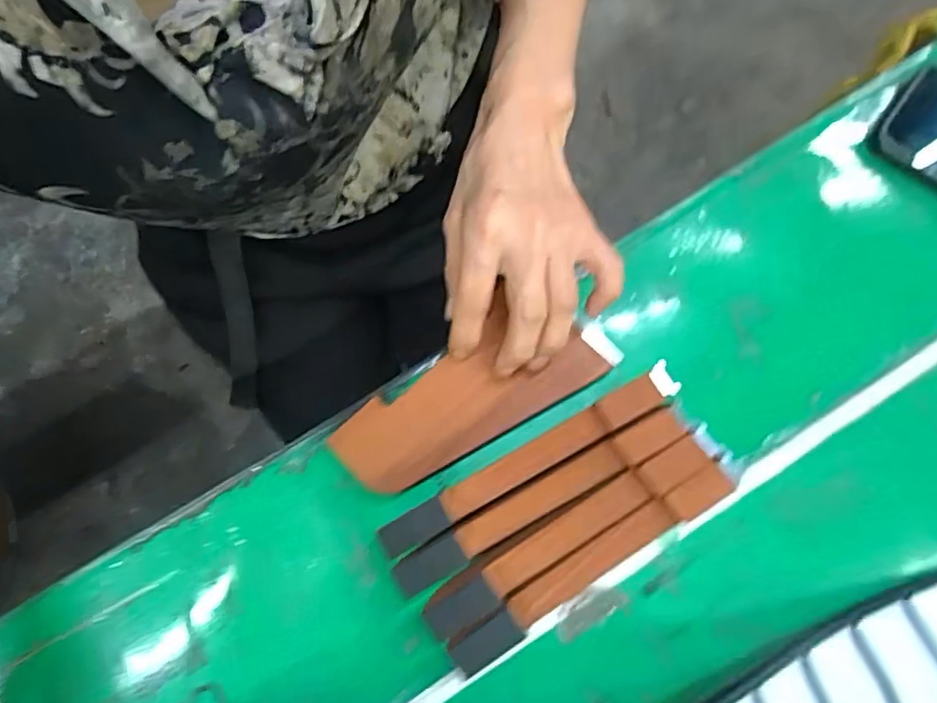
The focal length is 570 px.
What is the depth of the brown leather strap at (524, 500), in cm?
26.1
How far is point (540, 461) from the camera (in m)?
0.26
